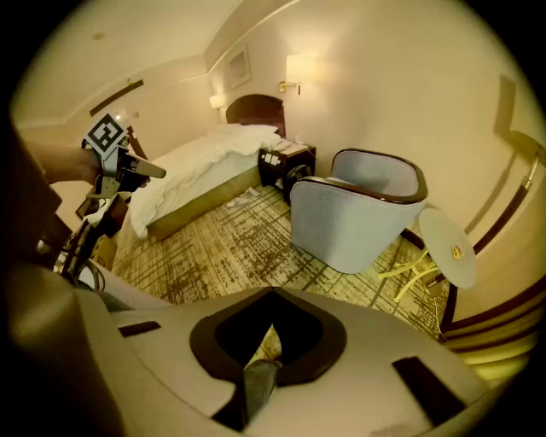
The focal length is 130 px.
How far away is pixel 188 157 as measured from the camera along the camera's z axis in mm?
1134

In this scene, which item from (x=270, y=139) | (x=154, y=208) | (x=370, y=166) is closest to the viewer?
(x=370, y=166)

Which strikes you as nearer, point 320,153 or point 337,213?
point 337,213

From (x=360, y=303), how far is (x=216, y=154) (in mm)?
1777

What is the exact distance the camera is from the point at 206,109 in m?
2.089

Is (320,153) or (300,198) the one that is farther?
(320,153)

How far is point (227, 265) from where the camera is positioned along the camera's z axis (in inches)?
41.08

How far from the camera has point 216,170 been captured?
4.143 ft

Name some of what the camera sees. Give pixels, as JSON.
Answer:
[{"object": "curtains", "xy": [502, 337]}]

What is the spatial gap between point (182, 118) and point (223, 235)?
2715 millimetres

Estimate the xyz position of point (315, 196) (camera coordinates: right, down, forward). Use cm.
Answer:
(20.1, -11.0, 59.4)

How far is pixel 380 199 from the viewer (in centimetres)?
38.3

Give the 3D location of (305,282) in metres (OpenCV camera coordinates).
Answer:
(0.240, 0.462, 0.874)

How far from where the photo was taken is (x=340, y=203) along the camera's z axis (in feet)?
1.688

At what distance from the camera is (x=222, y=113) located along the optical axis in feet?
7.394

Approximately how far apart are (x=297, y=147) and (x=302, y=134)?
194 millimetres

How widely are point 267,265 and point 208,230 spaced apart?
77.6 centimetres

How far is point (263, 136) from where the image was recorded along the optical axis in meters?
1.374
